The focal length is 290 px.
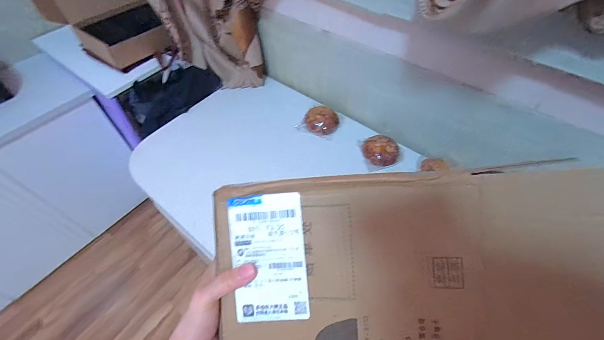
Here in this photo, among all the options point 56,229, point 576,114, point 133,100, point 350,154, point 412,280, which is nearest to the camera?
point 412,280

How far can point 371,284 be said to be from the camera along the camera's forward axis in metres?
0.28

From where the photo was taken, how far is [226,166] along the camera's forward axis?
3.040 feet

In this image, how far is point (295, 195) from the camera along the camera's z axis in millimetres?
297

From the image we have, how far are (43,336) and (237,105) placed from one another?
51.59 inches

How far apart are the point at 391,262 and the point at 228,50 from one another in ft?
3.24

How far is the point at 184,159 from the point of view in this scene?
920 mm

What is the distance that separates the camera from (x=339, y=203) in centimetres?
29.1

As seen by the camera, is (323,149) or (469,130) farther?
(323,149)

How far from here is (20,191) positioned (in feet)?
3.67

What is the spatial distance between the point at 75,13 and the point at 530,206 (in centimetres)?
140.3

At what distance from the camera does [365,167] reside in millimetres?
815

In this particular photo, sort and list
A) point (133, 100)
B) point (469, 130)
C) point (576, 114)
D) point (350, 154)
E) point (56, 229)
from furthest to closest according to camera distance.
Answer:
1. point (56, 229)
2. point (133, 100)
3. point (350, 154)
4. point (469, 130)
5. point (576, 114)

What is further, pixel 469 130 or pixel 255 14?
pixel 255 14

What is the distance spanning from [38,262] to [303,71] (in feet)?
4.74

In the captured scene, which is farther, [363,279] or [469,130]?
[469,130]

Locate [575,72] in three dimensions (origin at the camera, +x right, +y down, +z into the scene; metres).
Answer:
(0.485, -0.172, 0.515)

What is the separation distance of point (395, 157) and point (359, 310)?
1.965 feet

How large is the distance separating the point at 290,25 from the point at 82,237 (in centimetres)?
138.1

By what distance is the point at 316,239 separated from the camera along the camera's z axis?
293mm

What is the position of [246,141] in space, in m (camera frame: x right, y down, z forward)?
(-0.189, -0.098, 0.978)

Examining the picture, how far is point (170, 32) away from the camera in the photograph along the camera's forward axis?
3.284 feet

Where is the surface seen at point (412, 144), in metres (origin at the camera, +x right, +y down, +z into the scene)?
(0.323, -0.073, 0.843)
